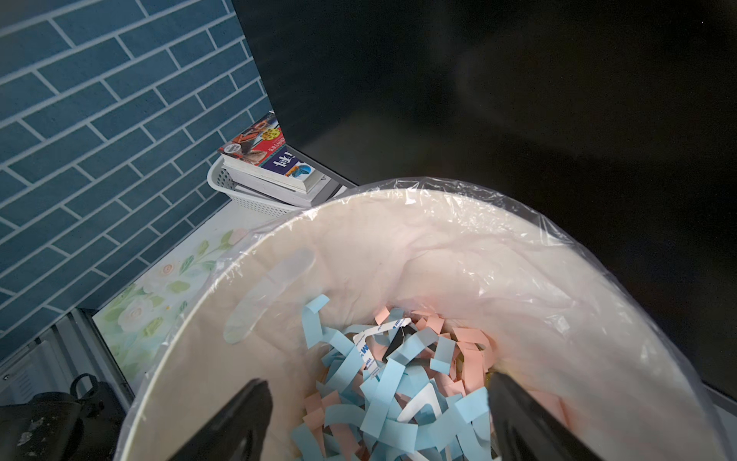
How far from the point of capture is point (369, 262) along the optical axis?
25.6 centimetres

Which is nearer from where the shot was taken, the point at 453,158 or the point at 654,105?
the point at 654,105

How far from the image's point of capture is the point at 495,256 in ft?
0.652

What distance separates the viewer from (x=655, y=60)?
0.117m

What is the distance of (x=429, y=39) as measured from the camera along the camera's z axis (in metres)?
0.174

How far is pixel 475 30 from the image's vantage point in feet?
0.504

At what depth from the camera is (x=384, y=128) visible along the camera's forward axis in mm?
253

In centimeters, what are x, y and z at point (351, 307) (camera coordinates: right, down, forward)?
(-2.3, 7.5, 30.0)

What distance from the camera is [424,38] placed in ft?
0.576

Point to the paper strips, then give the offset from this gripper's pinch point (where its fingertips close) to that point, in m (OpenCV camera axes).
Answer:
(383, 379), offset (0.013, 0.093, 0.185)

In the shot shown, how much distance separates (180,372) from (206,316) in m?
0.032

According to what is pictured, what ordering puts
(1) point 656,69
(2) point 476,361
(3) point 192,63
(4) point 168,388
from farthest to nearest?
1. (3) point 192,63
2. (2) point 476,361
3. (4) point 168,388
4. (1) point 656,69

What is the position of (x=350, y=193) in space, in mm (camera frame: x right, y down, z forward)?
(-16, -33, 204)

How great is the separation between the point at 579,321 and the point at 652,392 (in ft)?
0.136

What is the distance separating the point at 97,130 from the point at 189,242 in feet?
0.841

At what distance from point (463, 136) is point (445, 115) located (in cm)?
2.1

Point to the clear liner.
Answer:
[478, 200]

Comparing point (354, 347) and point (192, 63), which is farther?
point (192, 63)

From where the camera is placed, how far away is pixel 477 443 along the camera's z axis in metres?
0.236
